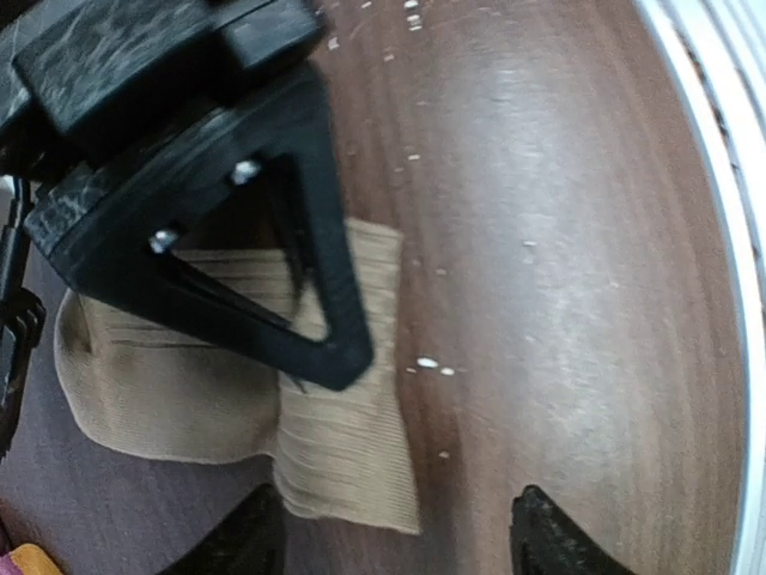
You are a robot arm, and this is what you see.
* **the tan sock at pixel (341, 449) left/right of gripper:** Left
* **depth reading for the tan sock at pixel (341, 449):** 0.119 m
